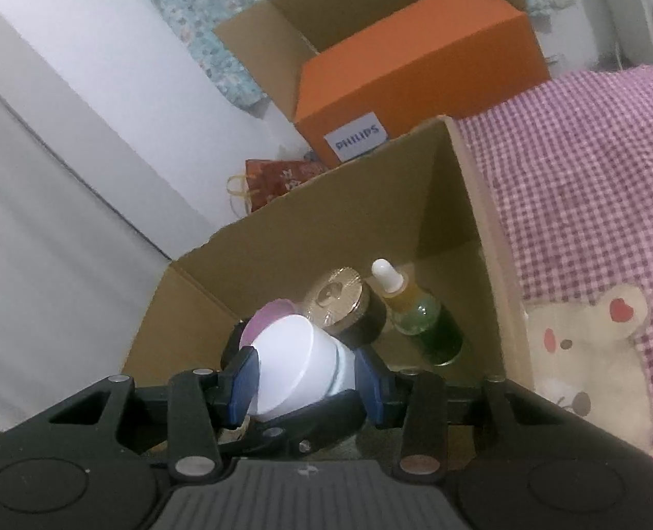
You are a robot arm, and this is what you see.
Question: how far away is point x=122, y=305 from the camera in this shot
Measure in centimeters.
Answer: 106.9 cm

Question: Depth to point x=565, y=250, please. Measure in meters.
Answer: 0.234 m

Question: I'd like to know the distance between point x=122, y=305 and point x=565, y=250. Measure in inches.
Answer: 45.7 in

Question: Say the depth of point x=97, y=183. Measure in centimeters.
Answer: 98.3 cm

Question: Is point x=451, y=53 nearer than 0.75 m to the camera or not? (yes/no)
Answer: yes

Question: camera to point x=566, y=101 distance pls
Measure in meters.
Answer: 0.306 m

